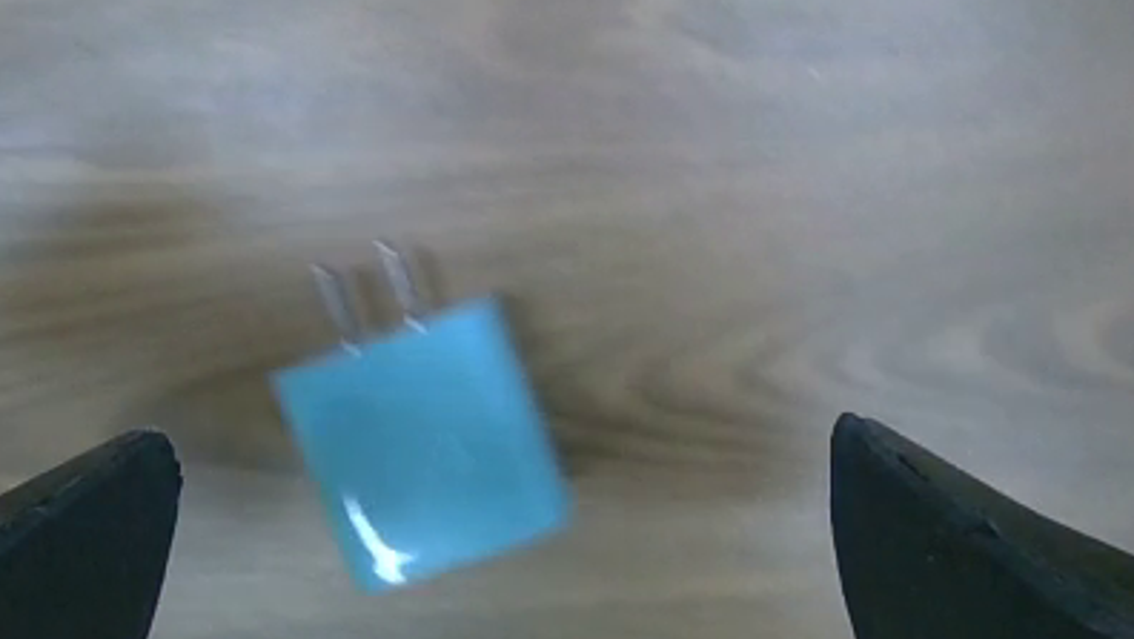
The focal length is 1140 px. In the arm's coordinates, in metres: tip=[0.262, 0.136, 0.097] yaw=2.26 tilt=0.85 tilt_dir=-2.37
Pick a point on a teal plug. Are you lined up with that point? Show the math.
Teal plug: pixel (422, 434)
Going straight down, the gripper lands at: (535, 407)
Gap right in the image ≈ -0.019 m
Gap up in the image ≈ -0.004 m
Image right, in the arm's axes = (cos(yaw), sin(yaw)) = (cos(2.26), sin(2.26)) = (-0.636, 0.772)
Image up, in the arm's axes = (-sin(yaw), cos(yaw)) = (-0.772, -0.636)
Move = gap right · image right + gap up · image up = -0.019 · (-0.636, 0.772) + (-0.004) · (-0.772, -0.636) = (0.015, -0.012) m
New position = tip + move = (0.262, 0.136) + (0.015, -0.012) = (0.277, 0.124) m
Length of the move = √(0.015² + (-0.012)²) = 0.019 m
Lined up (within 0.02 m)? 0.019 < 0.02, so yes
